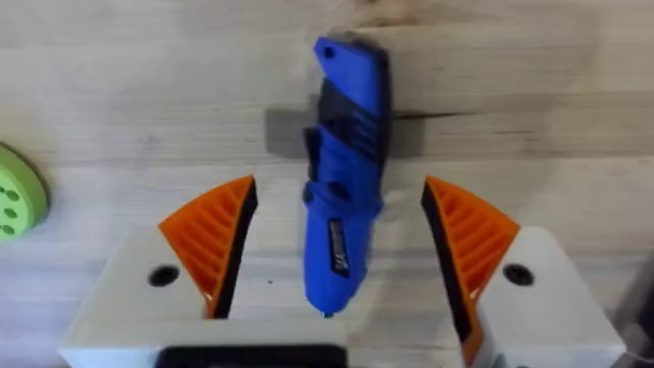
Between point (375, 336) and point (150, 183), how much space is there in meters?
0.232

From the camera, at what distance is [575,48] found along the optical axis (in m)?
0.224

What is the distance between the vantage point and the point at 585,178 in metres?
0.255

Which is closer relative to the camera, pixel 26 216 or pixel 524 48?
pixel 524 48

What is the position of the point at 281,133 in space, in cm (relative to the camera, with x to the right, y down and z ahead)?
(-3.5, -3.2, 26.4)

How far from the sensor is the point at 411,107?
0.812ft

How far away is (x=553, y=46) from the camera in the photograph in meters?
0.225

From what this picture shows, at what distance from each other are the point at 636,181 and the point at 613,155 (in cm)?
2.6

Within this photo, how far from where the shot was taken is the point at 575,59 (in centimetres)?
22.7

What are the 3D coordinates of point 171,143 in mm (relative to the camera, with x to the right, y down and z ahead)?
(-118, -26, 275)

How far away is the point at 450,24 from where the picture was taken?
0.226m

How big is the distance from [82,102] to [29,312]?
0.247m

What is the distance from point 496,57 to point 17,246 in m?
0.419

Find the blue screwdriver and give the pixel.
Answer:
(343, 194)

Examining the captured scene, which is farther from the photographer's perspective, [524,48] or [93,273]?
[93,273]

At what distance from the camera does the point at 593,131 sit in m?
0.242

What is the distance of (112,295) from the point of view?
0.141 m

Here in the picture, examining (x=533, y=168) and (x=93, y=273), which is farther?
(x=93, y=273)
